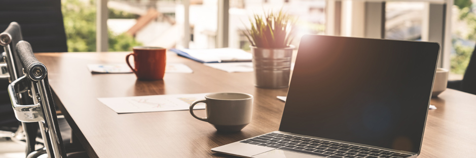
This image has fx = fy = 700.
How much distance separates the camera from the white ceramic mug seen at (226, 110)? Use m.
1.43 m
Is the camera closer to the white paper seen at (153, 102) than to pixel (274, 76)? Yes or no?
yes
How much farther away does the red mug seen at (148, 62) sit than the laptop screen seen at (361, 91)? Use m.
0.65 m
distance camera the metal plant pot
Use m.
1.97 m
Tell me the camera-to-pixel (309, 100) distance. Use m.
1.45 m
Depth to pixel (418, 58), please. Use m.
1.35 m
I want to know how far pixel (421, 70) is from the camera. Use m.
1.35 m
